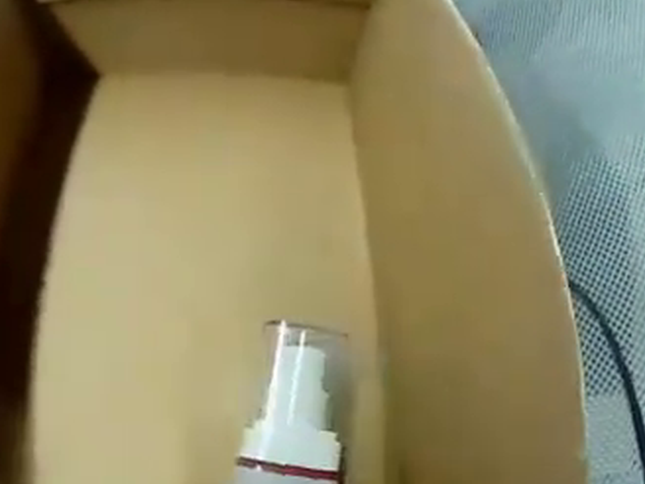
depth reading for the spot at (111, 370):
12 centimeters
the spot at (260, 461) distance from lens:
9 centimeters
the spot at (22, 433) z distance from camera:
10 centimeters
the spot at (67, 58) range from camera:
16 centimeters
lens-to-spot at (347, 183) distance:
17 centimeters
